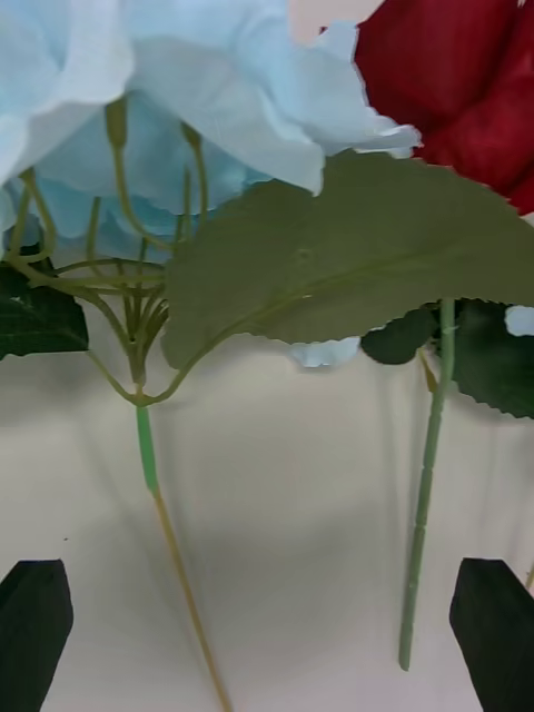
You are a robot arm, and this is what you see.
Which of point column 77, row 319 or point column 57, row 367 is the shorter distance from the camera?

point column 77, row 319

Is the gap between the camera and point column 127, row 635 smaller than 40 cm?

yes

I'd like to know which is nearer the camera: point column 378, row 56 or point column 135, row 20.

point column 135, row 20

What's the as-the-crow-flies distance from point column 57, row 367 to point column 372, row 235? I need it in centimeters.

approx. 11.5 cm

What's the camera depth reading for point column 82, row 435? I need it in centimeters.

approx. 15.9 cm

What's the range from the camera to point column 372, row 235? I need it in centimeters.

approx. 9.7 cm

